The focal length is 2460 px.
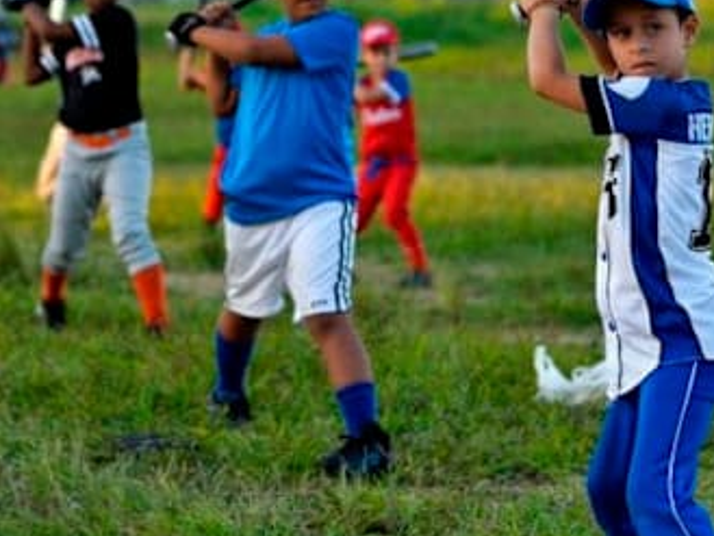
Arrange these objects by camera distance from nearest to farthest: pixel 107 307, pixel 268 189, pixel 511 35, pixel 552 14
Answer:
pixel 552 14
pixel 268 189
pixel 107 307
pixel 511 35

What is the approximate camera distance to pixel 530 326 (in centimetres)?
1290

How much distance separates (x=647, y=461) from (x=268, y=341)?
18.0 ft

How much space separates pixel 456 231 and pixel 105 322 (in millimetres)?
5774

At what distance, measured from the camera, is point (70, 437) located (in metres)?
9.30

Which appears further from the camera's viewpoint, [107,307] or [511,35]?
[511,35]

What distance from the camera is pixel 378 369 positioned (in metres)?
10.5

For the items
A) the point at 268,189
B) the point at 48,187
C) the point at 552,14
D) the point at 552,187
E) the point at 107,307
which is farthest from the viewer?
the point at 552,187

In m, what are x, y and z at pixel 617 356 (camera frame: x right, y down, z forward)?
(0.67, 0.23, 6.28)

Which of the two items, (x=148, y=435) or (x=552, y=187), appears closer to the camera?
(x=148, y=435)

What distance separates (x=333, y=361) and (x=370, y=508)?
113cm

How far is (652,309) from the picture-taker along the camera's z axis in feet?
20.2

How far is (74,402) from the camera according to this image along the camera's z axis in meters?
9.95

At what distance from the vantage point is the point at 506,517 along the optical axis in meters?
7.83

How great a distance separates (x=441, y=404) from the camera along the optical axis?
9779 millimetres

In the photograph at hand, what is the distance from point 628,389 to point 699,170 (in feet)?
1.92

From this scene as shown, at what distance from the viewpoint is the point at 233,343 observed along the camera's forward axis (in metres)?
9.68

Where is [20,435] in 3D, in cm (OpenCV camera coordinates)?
(-126, 63, 924)

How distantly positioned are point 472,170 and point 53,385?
1508cm

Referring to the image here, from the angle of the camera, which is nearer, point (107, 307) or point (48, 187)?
point (107, 307)

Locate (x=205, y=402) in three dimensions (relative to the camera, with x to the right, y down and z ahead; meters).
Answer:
(-0.61, 0.54, 9.96)

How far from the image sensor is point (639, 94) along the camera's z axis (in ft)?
20.1

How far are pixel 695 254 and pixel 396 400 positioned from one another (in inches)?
150
